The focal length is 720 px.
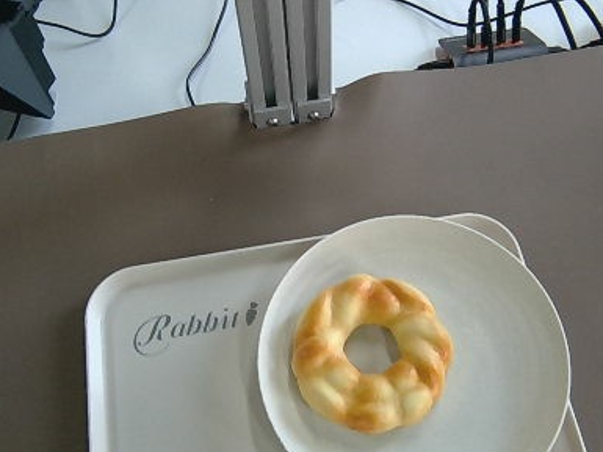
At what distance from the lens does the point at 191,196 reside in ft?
1.815

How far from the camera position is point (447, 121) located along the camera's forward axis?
0.575 metres

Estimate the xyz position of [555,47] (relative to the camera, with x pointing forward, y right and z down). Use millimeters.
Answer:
(706, 248, -175)

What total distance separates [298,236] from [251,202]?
4.6 centimetres

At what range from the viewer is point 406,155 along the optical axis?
0.562 metres

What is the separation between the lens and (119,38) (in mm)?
767

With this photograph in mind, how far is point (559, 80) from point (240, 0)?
0.282 meters

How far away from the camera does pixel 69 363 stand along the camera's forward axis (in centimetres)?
49.7

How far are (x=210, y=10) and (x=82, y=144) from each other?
272mm

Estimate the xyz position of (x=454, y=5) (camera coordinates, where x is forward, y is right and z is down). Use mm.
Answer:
(770, 163, -234)

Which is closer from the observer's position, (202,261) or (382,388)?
(382,388)

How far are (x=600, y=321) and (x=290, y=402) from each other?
0.729 feet

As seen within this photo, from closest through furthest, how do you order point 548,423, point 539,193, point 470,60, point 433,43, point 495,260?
1. point 548,423
2. point 495,260
3. point 539,193
4. point 470,60
5. point 433,43

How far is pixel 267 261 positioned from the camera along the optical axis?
52.3cm

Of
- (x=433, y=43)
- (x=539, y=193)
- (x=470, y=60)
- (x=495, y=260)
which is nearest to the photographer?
(x=495, y=260)

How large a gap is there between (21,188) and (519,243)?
1.240ft

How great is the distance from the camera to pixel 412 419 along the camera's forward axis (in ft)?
1.464

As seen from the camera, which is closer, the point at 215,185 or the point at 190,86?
the point at 215,185

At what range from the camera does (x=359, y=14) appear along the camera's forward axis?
76.8 centimetres

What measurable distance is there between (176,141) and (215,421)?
22.5 cm

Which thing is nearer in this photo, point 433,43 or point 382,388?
point 382,388

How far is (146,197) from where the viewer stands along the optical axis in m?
0.555

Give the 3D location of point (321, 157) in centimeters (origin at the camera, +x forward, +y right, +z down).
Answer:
(56.4, 1.6, -5.3)
